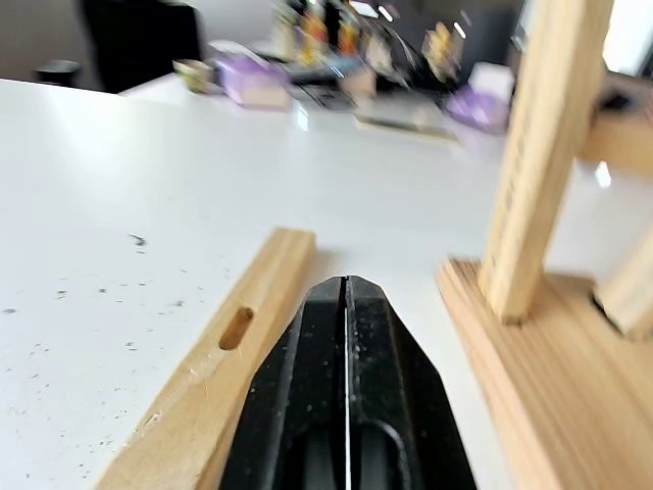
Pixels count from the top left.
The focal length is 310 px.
### What's the camera's distance to pixel column 83, row 349? [meters] Reply in plain English.
It's about 0.159 m away.

### Which is further off, pixel column 28, row 375 or pixel column 260, row 260? Reply in plain English.
Farther: pixel column 260, row 260

### Estimate the camera's range to pixel column 22, row 251. [meters] Reply in plain English.
0.204 m, roughly.

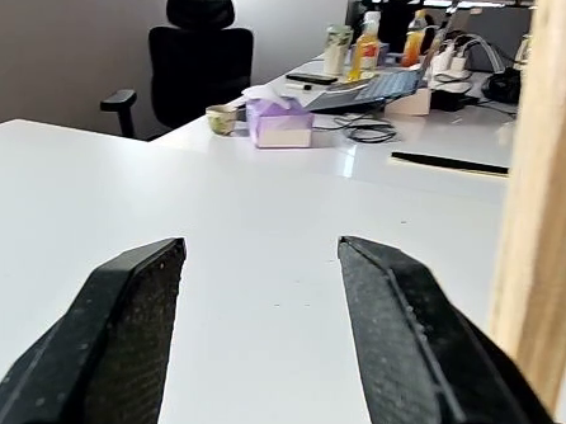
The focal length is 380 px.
### What's the camera's distance to pixel column 116, row 354? [meters] Reply in plain English.
It's about 0.059 m away.

### Which is further off, pixel column 31, row 231 or pixel column 406, row 328? Reply in plain English.
Farther: pixel column 31, row 231

### Estimate the camera's range to pixel column 382, row 318. [meters] Reply in plain English.
0.073 m, roughly.

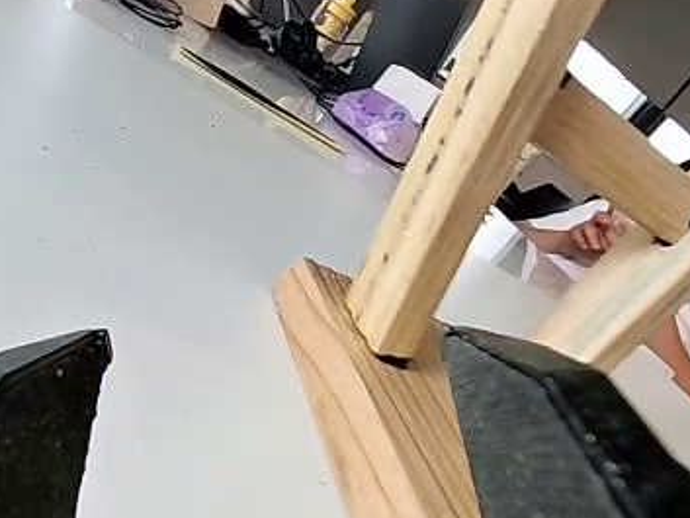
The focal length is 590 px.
### What's the camera's distance to pixel column 646, row 331? [meters] Reply in plain English.
It's about 0.256 m away.

### Which is further off, pixel column 120, row 270 or pixel column 356, row 67? Reply in plain English.
Farther: pixel column 356, row 67

### Estimate the camera's range to pixel column 319, row 448. [meters] Reply in plain English.
0.191 m, roughly.

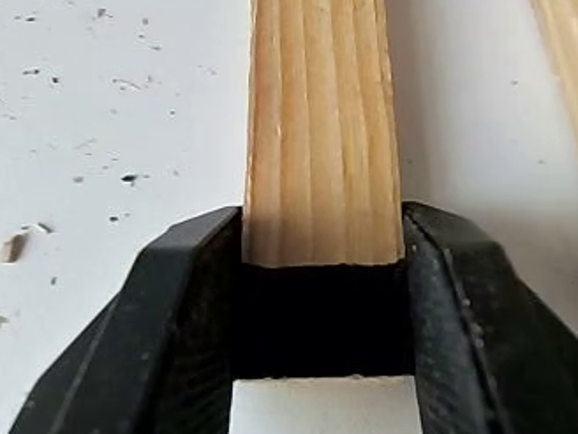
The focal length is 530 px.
### What's the camera's distance to pixel column 526, row 20? [meters] Reply in plain English.
It's about 0.114 m away.

### Which is further off, pixel column 494, row 325 or pixel column 11, row 286? Reply in plain English.
Farther: pixel column 11, row 286

### Estimate the camera's range to pixel column 392, row 106. [meters] Reply in plain English.
0.101 m, roughly.

